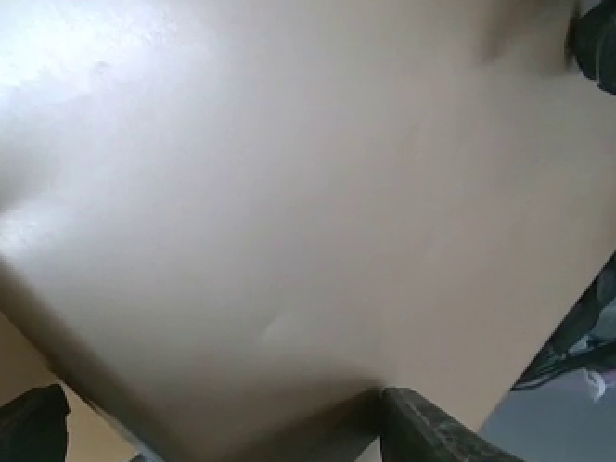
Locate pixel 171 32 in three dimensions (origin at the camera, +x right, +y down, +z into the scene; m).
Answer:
(-0.018, -0.026, 0.098)

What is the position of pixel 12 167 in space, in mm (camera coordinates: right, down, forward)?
(-35, -8, 86)

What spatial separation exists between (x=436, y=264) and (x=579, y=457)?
307mm

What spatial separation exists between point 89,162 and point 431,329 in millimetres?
85

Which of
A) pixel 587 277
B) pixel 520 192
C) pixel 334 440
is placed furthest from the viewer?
pixel 587 277

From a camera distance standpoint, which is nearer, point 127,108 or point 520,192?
point 127,108

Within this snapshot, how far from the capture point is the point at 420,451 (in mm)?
113

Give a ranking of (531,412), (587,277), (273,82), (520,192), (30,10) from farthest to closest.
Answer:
1. (531,412)
2. (587,277)
3. (520,192)
4. (273,82)
5. (30,10)

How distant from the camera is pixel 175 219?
0.103 m

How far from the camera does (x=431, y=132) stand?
0.456 ft

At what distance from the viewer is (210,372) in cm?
11.3

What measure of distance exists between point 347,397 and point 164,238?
0.177 ft

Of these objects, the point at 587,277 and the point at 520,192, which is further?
the point at 587,277

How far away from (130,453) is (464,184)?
11.1 centimetres

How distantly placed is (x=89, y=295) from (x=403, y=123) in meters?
0.065

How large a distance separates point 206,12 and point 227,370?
0.176 feet

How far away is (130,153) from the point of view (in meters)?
0.097

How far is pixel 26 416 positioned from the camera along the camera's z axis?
0.119 m

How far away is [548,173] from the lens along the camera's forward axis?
171 mm

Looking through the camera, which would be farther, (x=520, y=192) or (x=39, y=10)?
(x=520, y=192)

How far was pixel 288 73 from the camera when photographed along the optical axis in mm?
113

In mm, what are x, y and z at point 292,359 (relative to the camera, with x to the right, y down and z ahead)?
(-3, 22, 125)

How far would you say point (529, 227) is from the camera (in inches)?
6.77
